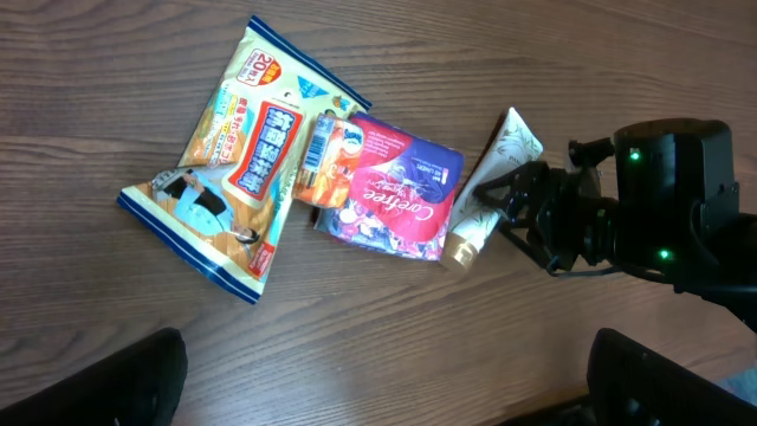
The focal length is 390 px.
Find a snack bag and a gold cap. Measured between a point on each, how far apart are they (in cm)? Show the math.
Snack bag: pixel (211, 205), depth ≈ 31.8 cm
Gold cap: pixel (458, 256), depth ≈ 41.7 cm
Gap in the image plane ≈ 23.1 cm
Depth gap = 41.7 − 31.8 = 9.9 cm
Straight-line distance = √(gap in the image plane² + depth gap²) = √(23.1² + 9.9²) = 25.1 cm
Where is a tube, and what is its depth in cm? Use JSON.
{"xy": [516, 148], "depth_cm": 47.1}
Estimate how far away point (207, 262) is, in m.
0.318
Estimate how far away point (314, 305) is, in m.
0.404
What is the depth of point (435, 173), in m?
0.391
